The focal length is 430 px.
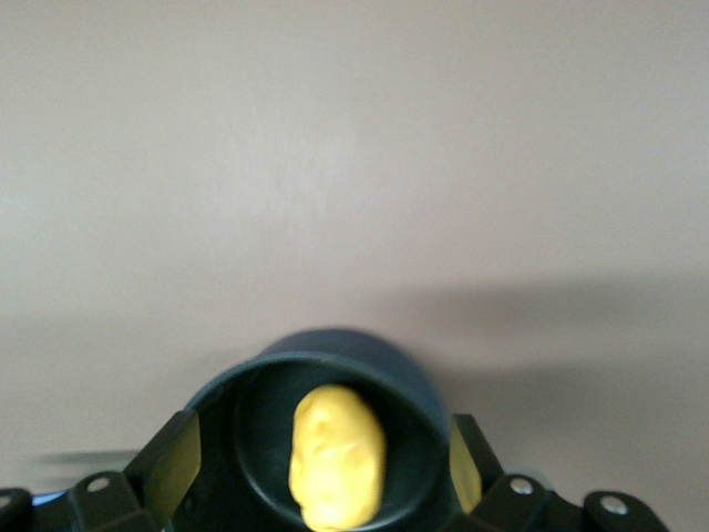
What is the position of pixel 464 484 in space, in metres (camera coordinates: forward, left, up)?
(0.127, -0.032, -0.065)

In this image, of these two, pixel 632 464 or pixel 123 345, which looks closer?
pixel 632 464

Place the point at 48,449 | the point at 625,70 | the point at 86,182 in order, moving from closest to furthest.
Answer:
the point at 625,70 < the point at 86,182 < the point at 48,449

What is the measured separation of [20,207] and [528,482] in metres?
0.388

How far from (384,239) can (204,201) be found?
13.3 cm

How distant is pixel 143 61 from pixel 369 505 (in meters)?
0.334

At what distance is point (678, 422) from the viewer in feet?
0.906

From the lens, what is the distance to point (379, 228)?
0.292 metres

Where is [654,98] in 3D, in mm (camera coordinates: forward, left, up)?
(262, -183, 105)

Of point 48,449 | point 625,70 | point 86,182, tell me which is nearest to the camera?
point 625,70

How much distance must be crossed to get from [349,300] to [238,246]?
0.088 m

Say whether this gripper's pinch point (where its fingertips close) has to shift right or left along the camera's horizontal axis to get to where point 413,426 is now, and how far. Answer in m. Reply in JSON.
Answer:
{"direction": "right", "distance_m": 0.050}

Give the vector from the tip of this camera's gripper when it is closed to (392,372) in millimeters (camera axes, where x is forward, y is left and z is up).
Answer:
(99, -32, -5)

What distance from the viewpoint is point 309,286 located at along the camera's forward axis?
11.89 inches

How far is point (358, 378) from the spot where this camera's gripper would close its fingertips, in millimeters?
131

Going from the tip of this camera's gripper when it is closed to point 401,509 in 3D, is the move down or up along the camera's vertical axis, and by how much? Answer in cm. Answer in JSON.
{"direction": "down", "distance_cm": 11.2}

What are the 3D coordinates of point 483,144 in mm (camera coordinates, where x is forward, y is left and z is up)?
(278, -82, 80)

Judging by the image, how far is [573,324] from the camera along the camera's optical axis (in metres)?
0.280

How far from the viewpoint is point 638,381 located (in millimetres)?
277

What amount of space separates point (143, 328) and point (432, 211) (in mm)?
231

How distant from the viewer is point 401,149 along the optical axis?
0.936ft

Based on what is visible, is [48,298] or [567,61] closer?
[567,61]

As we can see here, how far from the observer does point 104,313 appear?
326 millimetres

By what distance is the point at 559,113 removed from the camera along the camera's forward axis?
27.0 centimetres

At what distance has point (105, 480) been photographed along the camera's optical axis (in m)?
0.107

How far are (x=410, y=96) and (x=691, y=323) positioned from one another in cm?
23.1
